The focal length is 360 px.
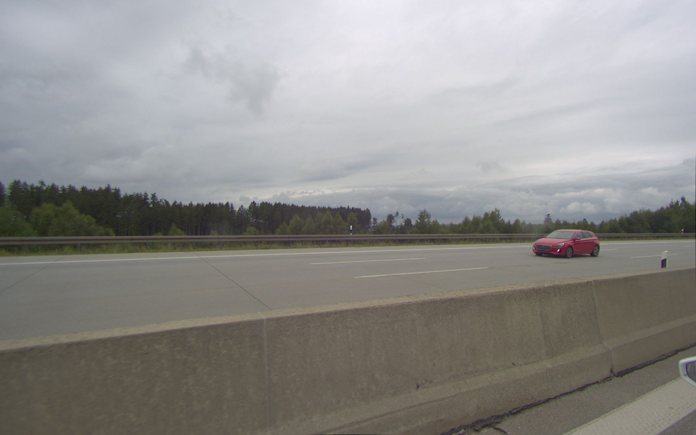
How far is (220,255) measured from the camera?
49.6ft

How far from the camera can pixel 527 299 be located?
3161 millimetres

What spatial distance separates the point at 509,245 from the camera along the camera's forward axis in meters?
24.9

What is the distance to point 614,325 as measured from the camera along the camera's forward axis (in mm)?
3805

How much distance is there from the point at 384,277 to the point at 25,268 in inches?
438

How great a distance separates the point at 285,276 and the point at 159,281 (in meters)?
3.35

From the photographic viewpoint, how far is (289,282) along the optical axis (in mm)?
9624

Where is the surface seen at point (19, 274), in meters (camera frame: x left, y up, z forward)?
(9.36, -1.48, 10.10)

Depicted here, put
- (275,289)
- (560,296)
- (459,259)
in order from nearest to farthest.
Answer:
(560,296) < (275,289) < (459,259)

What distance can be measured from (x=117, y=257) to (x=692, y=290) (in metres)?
16.8

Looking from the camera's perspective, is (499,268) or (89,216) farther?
(89,216)

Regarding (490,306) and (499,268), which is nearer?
(490,306)

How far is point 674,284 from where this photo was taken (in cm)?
473

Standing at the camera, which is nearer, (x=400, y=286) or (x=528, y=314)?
(x=528, y=314)

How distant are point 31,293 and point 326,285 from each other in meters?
6.59

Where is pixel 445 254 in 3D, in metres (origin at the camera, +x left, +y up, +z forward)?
(-4.71, -1.66, 17.74)

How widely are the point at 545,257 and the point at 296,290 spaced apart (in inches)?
543

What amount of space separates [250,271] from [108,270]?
14.3 ft

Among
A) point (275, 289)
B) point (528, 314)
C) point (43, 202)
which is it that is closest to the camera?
point (528, 314)

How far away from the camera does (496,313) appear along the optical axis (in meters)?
2.99

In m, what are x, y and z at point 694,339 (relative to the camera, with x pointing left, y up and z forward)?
(-4.43, -1.48, 4.60)

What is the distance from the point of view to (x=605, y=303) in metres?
3.78

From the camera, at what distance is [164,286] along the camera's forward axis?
28.6ft
